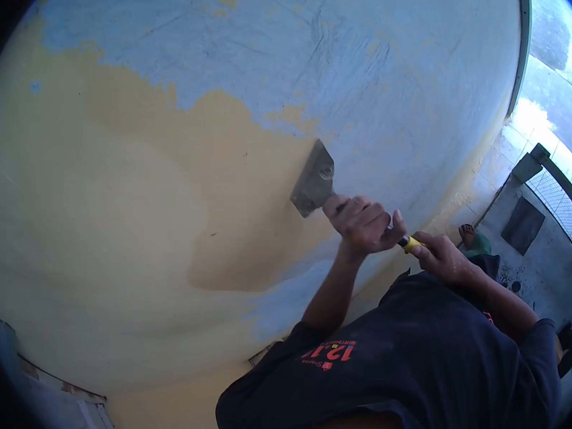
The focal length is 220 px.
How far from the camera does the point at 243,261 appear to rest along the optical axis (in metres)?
0.39

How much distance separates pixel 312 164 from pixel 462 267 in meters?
0.30

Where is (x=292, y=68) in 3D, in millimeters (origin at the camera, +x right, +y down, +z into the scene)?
(4, -138, 175)

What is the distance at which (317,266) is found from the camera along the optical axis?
625mm

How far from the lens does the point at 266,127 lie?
0.697ft

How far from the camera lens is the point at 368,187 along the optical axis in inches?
16.88

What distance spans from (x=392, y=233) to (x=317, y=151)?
5.78 inches

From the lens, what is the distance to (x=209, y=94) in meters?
0.15

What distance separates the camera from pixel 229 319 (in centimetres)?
65.9

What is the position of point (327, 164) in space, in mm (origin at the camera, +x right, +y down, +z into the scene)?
(52, -64, 273)

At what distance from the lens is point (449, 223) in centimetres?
161.3

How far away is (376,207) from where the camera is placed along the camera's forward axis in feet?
0.89

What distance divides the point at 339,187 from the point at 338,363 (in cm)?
27.8

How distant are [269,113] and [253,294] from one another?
50.1 centimetres

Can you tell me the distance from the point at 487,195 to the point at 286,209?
2.06m

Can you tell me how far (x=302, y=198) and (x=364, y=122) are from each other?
0.468 ft

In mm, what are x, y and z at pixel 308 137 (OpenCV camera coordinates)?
(27, -92, 252)

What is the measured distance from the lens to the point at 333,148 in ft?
0.94
